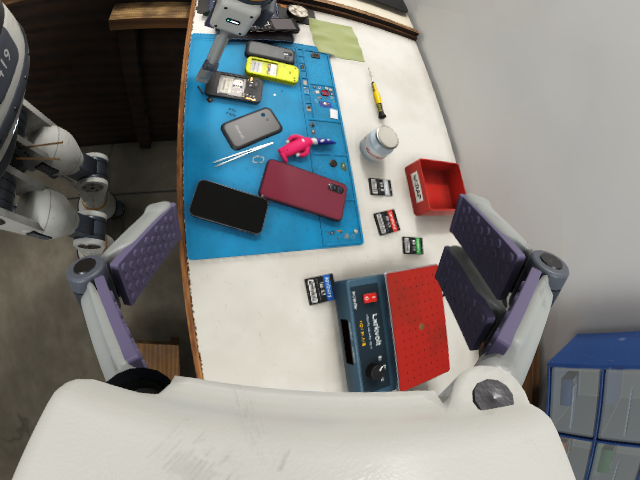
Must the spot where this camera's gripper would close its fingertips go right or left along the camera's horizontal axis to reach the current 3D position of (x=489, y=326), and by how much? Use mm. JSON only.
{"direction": "right", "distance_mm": 63}

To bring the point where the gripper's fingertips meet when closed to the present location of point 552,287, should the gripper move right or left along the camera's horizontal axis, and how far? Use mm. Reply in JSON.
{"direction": "right", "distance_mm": 72}

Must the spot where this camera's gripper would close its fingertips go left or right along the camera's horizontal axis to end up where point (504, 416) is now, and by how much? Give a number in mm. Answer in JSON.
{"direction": "right", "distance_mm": 30}

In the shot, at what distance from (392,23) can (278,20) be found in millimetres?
353

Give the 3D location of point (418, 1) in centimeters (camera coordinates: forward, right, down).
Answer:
(72.0, 30.5, -73.8)

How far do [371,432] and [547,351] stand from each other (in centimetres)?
70.0

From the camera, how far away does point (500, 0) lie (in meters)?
0.484

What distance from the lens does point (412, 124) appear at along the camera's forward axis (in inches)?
26.24

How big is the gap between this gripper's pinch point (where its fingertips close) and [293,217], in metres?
0.373

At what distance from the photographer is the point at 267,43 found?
21.43 inches

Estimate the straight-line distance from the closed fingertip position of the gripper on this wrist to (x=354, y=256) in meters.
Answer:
0.413

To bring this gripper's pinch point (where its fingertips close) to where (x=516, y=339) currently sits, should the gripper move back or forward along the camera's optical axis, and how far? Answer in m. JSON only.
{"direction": "back", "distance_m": 0.079}

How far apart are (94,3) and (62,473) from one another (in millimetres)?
845

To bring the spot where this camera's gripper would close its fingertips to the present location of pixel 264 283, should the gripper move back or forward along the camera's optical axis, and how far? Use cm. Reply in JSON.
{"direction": "forward", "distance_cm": 33.4}

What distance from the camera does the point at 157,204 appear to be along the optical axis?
4.65 inches

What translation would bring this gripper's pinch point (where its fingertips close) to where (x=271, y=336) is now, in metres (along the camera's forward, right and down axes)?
(0.323, -0.071, 0.153)

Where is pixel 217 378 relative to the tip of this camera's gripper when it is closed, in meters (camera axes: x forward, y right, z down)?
(0.277, -0.149, 0.210)

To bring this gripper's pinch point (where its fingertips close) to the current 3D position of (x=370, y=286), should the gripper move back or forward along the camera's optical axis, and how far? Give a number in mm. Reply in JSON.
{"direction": "forward", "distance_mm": 348}

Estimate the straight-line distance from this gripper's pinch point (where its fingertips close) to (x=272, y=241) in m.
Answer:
0.355

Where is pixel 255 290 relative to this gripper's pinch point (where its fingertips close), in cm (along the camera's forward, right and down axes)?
(32.6, -9.5, 8.2)
